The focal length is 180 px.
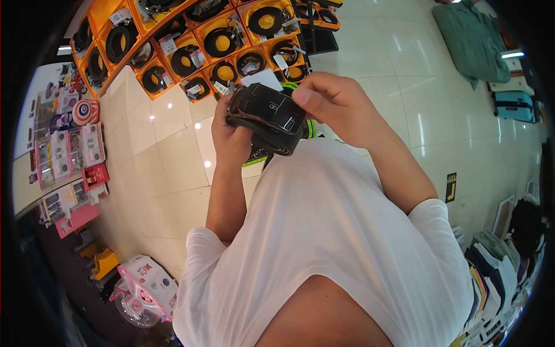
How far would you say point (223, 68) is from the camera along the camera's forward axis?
67.1cm

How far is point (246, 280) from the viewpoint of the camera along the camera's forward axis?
177 mm

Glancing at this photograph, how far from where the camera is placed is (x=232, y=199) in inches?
12.49

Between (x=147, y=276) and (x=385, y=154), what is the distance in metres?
3.204

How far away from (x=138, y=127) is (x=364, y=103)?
8.042ft

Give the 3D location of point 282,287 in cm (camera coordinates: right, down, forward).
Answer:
(-0.2, 11.1, 16.2)

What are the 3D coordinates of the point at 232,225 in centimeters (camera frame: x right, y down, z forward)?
(-10.4, 8.9, 34.0)

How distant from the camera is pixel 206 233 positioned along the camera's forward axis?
0.938 feet

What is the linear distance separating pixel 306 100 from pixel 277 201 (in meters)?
0.147

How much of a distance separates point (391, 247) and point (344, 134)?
0.137 m

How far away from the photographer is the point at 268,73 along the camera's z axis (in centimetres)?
25.3

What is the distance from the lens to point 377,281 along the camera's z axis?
0.452ft

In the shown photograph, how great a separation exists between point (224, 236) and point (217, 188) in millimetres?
106

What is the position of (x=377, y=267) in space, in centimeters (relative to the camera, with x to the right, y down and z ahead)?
(9.7, 8.9, 14.9)

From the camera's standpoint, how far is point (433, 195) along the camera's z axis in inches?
9.04

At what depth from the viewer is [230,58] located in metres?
0.618

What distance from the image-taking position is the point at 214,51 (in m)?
0.433

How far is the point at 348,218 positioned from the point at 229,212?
0.220 m
